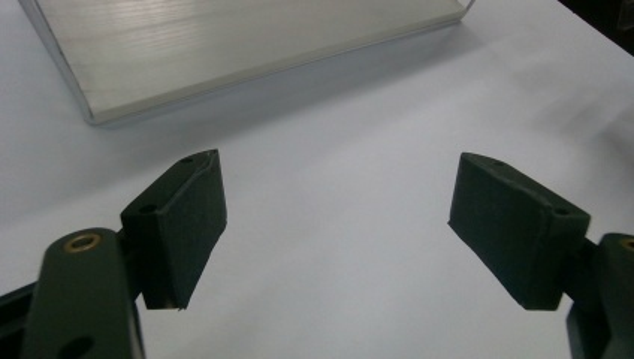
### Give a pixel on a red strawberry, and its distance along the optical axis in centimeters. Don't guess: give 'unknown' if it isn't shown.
unknown

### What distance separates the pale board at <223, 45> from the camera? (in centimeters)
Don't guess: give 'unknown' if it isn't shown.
25.2 centimeters

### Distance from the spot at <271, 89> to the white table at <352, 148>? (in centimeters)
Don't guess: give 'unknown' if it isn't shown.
8.1 centimeters

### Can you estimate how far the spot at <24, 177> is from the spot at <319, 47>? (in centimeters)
22.3 centimeters

